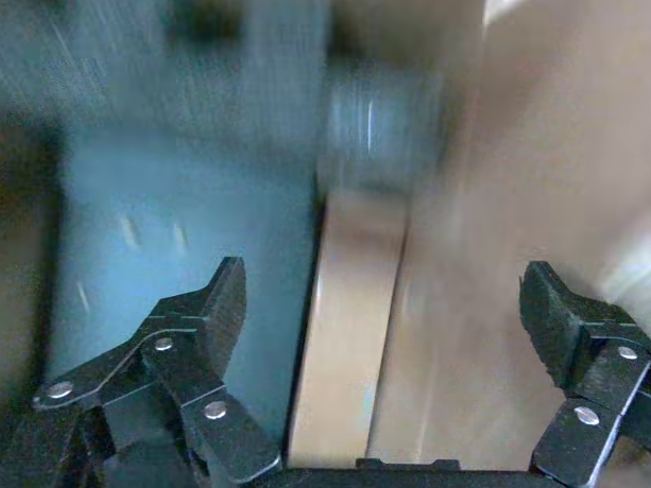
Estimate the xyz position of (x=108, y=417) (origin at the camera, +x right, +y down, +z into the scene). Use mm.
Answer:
(-43, 35, 95)

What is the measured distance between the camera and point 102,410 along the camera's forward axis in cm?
9.4

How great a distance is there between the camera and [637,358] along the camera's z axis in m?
0.097

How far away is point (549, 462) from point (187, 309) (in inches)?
3.49

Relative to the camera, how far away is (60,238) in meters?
0.323

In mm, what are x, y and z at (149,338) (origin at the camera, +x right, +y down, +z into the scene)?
(-40, 22, 109)

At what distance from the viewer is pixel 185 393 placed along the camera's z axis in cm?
9.1

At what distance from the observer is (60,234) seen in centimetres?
32.3

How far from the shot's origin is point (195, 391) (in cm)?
9.0

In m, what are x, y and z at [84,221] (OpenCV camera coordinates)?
(-0.161, -0.015, 0.322)

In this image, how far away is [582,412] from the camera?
8.1 centimetres

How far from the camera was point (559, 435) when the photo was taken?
0.251ft

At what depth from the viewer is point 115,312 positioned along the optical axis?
13.04 inches

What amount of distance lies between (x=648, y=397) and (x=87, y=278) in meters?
0.330
